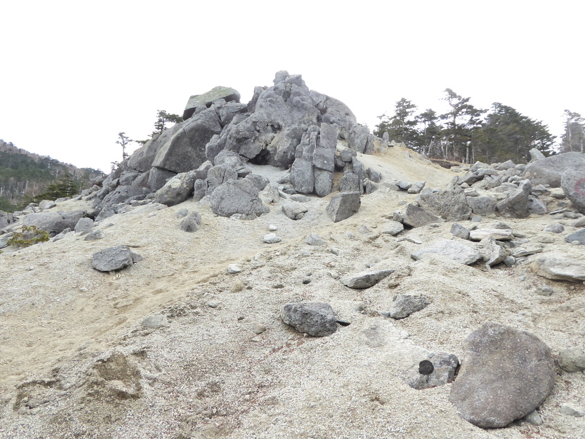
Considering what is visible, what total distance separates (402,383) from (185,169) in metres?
23.2

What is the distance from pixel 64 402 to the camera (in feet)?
13.9

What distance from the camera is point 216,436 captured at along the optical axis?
12.7ft

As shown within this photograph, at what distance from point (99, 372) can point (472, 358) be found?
17.3 feet

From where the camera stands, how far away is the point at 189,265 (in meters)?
9.99

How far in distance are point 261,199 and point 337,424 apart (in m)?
12.6

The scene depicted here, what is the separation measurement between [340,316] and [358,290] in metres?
1.30

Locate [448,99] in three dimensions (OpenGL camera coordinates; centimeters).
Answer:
(1931, 1486, -4046)

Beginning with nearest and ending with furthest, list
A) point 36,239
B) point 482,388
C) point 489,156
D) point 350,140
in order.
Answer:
1. point 482,388
2. point 36,239
3. point 350,140
4. point 489,156

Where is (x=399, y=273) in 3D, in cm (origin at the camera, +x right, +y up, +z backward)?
(245, -122, -739)

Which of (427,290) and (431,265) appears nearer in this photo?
(427,290)

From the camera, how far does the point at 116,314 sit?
702cm

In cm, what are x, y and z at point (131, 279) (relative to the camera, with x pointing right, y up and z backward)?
(-436, -163, -876)

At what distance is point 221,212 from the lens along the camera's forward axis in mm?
14160

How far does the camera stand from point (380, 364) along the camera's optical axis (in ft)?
15.2

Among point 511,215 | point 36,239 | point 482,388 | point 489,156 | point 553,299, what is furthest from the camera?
point 489,156

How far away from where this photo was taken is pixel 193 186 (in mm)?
17104

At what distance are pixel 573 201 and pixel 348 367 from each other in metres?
10.3

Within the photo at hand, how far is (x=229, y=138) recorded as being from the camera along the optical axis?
22224mm

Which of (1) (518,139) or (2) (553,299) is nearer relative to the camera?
(2) (553,299)

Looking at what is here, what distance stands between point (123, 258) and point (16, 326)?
9.60 feet

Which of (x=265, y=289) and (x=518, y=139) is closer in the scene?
(x=265, y=289)

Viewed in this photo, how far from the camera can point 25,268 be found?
8.87m
